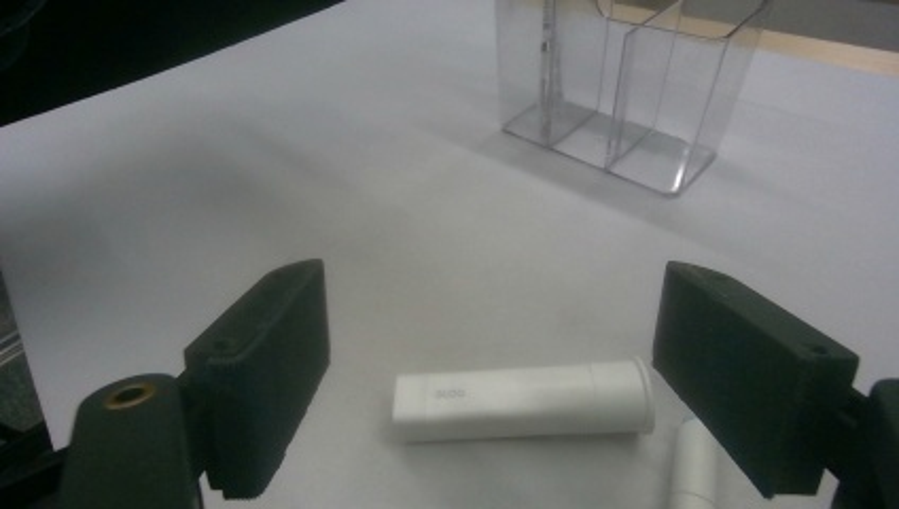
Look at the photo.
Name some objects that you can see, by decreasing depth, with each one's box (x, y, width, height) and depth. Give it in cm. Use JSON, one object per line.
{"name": "clear plastic organizer", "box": [496, 0, 274, 195], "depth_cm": 22.7}
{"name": "white cylindrical tube", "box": [670, 418, 49, 91], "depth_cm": 15.3}
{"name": "white cylindrical tube", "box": [392, 358, 263, 83], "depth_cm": 15.3}

